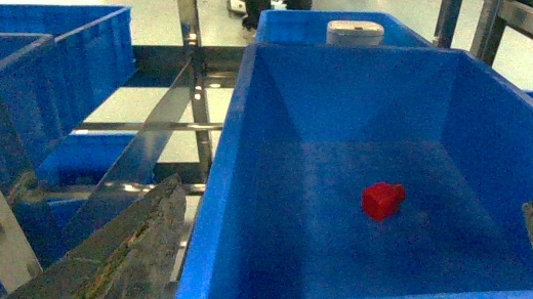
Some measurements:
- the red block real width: 59 mm.
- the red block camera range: 524 mm.
